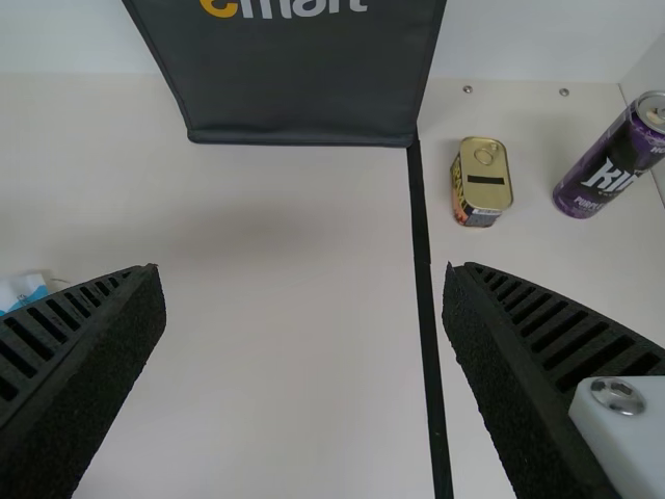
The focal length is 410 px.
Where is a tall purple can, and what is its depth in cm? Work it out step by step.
Pixel: (631, 146)
Edge pixels: (600, 138), (638, 176)
Size in the image = √((638 − 600)² + (176 − 138)²) = 54 px
Actual size ≈ 5.4 cm
Depth = focal length × actual size / size in the image = 410 × 5.4 / 54 = 41.0 cm
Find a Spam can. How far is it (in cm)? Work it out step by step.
Pixel: (479, 171)
Edge pixels: (479, 138), (484, 227)
Size in the image = √((484 − 479)² + (227 − 138)²) = 89 px
Actual size ≈ 11.0 cm
Depth = focal length × actual size / size in the image = 410 × 11.0 / 89 = 50.7 cm
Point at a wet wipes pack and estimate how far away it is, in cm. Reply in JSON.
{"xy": [19, 290], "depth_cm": 45.4}
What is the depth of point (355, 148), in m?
0.54
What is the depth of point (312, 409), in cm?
40.6
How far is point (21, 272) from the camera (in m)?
0.46
